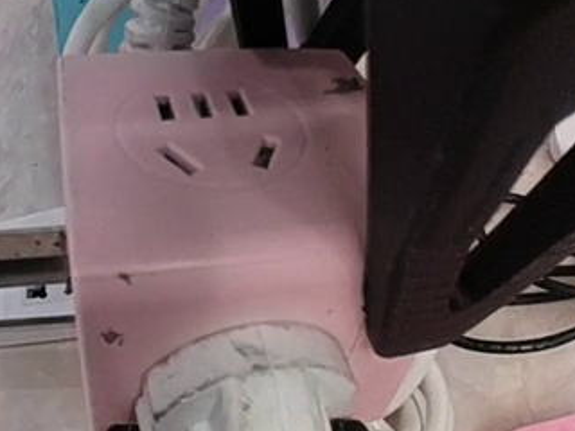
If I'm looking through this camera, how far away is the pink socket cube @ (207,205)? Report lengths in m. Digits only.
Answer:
0.084
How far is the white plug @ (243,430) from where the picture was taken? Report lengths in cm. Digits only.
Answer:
8.0
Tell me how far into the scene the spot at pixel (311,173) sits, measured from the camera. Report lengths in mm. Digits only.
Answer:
89
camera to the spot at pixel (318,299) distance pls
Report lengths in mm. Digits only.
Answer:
85
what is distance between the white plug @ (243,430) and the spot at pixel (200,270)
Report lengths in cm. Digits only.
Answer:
2.2
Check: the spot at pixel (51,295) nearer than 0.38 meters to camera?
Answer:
yep
